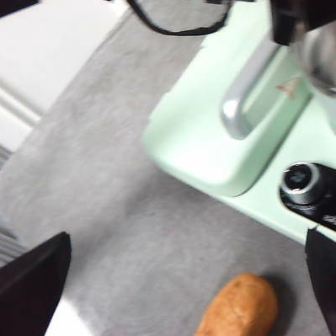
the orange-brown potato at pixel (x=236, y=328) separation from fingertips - 22.8 cm.
